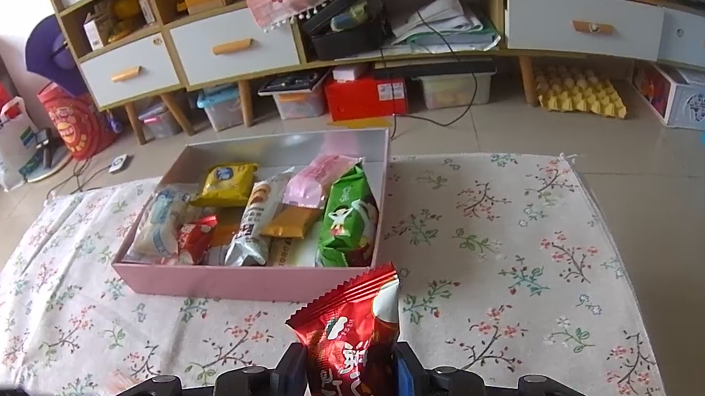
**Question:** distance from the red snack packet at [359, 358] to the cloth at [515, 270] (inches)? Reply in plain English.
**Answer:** Measured in 3D, the distance from the red snack packet at [359, 358] to the cloth at [515, 270] is 9.4 in.

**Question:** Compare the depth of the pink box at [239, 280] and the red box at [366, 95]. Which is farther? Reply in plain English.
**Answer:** Between the red box at [366, 95] and the pink box at [239, 280], the one that lies farther from the camera is the red box.

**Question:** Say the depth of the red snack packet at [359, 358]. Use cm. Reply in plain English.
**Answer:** From the lens, the red snack packet at [359, 358] is about 11.5 cm away.

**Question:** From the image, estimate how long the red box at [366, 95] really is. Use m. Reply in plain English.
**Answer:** In the real world, the longest dimension of the red box at [366, 95] is about 0.220 m.

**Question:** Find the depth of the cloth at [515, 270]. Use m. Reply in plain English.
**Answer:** The cloth at [515, 270] appears at a camera distance of 0.314 m.

